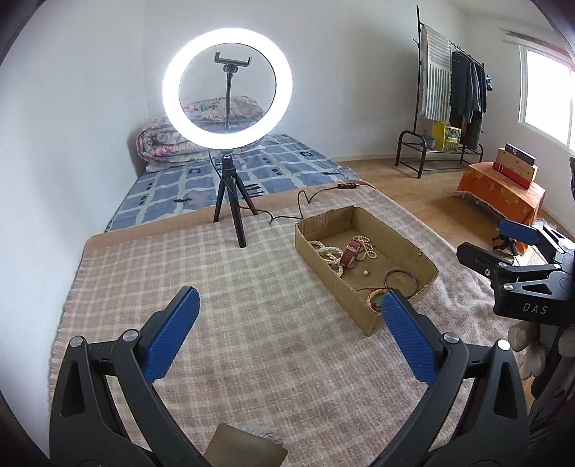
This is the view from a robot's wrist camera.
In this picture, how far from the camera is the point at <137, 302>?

I'd estimate 34.2 cm.

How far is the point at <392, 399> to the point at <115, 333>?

Best guess: 46.3 cm.

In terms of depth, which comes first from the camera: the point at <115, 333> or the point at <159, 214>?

The point at <115, 333> is closer.

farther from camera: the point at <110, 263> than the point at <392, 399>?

yes

